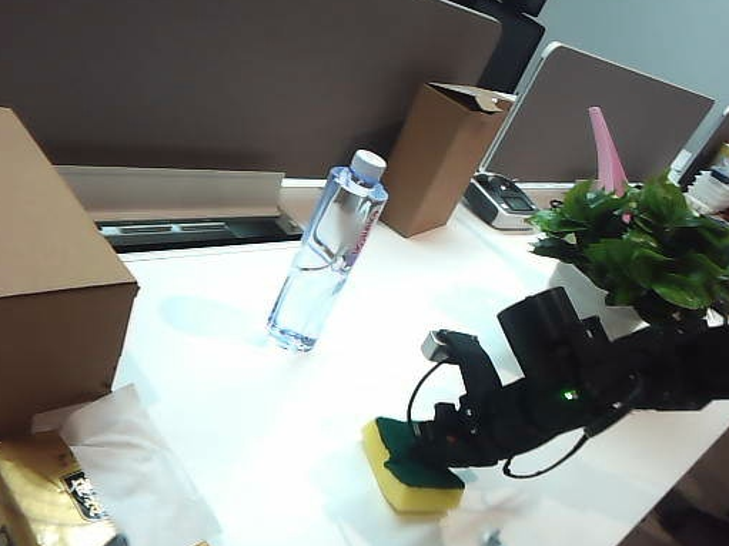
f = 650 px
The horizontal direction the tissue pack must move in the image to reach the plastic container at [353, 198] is right.
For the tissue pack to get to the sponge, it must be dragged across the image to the right.
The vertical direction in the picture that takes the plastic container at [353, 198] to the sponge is down.
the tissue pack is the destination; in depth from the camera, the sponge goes closer
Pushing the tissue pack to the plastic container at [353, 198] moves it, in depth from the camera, farther
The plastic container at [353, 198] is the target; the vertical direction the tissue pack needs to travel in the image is up.
